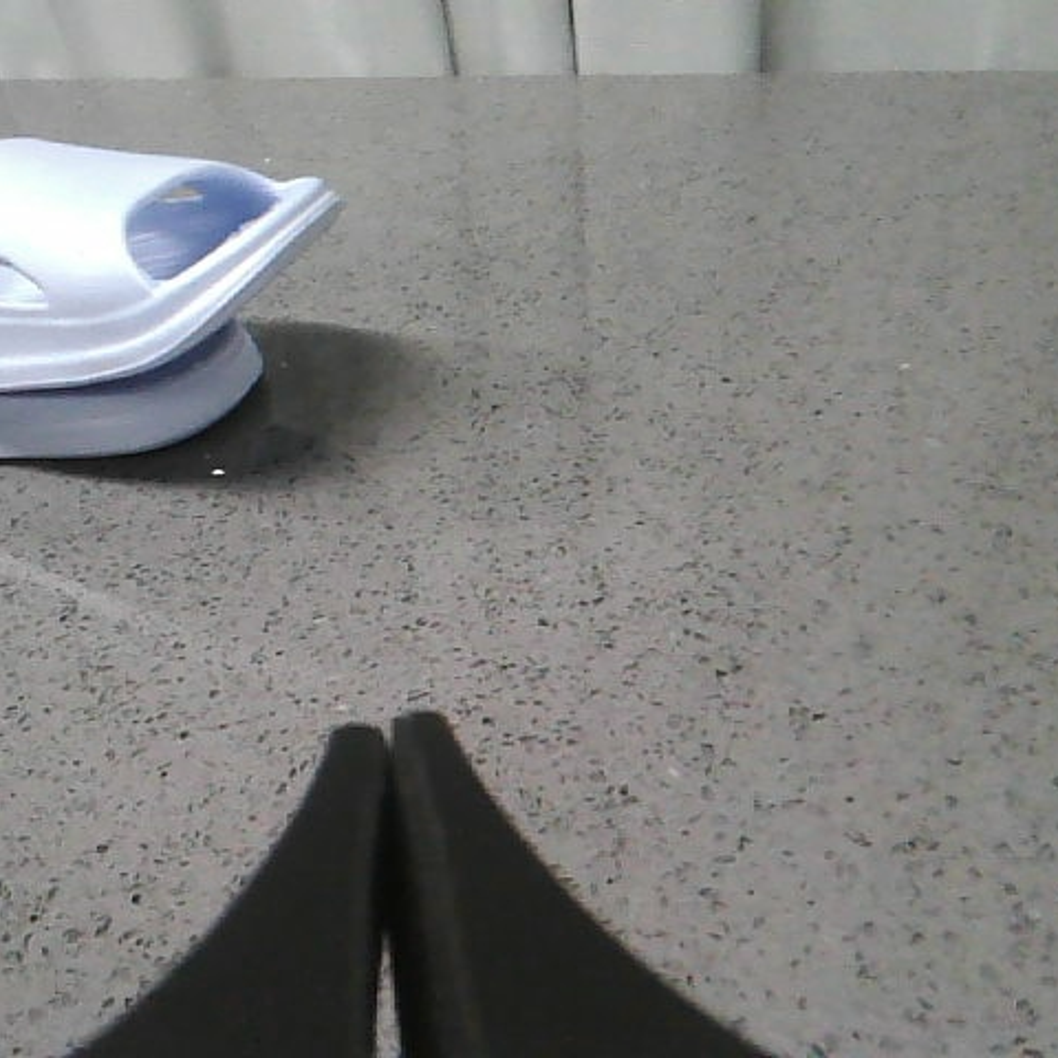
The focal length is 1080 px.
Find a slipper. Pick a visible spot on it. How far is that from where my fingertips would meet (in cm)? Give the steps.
Where the fingertips would meet: at (398, 799), depth: about 11.7 cm
Slipper: at (42, 307), depth: about 30.9 cm
Ahead = object depth - fingertip depth = 30.9 - 11.7 = 19.2 cm
Right of the fingertips: about -10.0 cm
Down from the fingertips: about -8.8 cm
Distance = sqrt(ahead^2 + right^2 + down^2) = sqrt(19.2^2 + (-10.0)^2 + (-8.8)^2) = 23.4 cm
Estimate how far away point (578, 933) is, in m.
0.074
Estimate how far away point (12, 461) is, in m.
0.375
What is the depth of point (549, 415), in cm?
34.1
